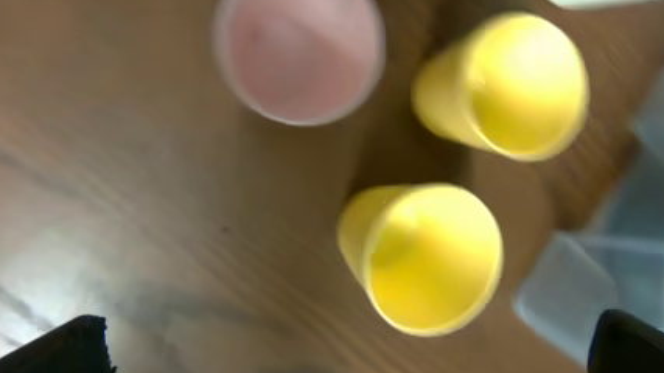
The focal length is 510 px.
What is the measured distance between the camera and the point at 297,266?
32.5 centimetres

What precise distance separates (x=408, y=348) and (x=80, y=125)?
25.3 centimetres

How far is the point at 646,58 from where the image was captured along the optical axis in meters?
0.384

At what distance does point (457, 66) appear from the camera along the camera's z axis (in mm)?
265

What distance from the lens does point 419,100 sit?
32.9 cm

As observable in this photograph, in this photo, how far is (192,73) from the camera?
0.294m

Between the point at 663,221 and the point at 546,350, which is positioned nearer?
the point at 663,221

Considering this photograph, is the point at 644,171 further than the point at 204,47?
Yes

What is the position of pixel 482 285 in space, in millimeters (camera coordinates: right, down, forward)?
(82, 53, 276)

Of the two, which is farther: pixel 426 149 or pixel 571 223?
pixel 571 223

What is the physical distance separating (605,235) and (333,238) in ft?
0.665

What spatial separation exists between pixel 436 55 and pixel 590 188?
0.163 meters

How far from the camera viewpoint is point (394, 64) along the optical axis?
12.88 inches

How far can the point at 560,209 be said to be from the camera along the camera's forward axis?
376 millimetres

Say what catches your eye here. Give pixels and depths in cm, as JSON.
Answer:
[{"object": "yellow cup", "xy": [425, 255], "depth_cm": 32.6}, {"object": "table", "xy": [24, 191], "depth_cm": 27.7}, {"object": "pink cup", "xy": [299, 39], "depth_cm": 30.6}]

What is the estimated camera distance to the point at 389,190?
299 millimetres

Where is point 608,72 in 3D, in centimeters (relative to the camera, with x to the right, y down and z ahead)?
(21.1, -8.7, 37.6)

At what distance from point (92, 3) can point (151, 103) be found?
0.204 ft
